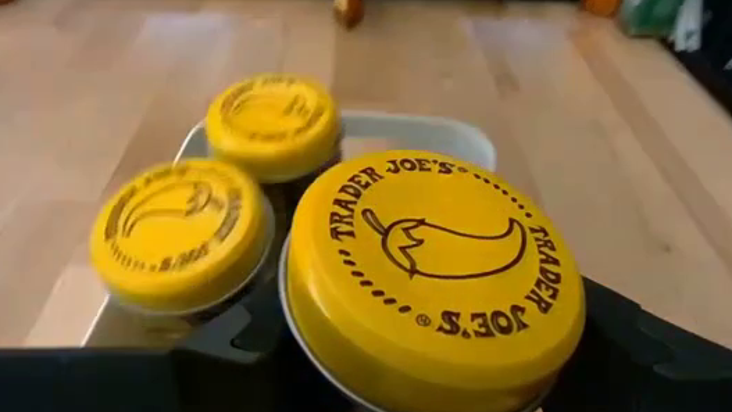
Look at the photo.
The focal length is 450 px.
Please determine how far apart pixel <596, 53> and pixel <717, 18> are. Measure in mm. Somewhere around 220 mm.
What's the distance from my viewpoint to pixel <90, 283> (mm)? Pixel <90, 283> sits about 242 mm away.
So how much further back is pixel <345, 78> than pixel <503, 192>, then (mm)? It's 299 mm deeper.
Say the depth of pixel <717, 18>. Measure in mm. Around 514 mm.
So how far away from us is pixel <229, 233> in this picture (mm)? It's 123 mm away.
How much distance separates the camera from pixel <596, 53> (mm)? It's roughly 428 mm from the lens.
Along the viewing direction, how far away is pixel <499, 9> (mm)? It's about 484 mm away.
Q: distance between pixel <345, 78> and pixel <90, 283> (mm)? They're about 244 mm apart.
